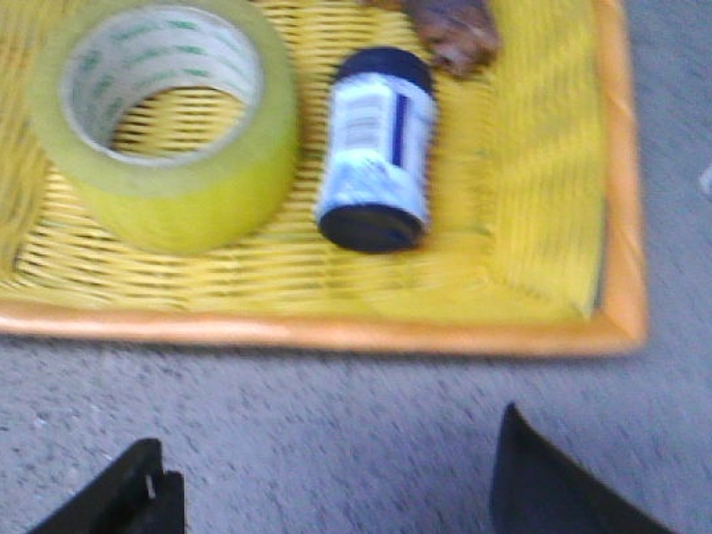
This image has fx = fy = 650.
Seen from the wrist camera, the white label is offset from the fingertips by two centimetres to the right.
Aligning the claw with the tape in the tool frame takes eight centimetres to the left and four centimetres up.
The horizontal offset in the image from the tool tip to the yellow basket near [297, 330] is one centimetre to the left.
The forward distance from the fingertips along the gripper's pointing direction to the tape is twenty-four centimetres.
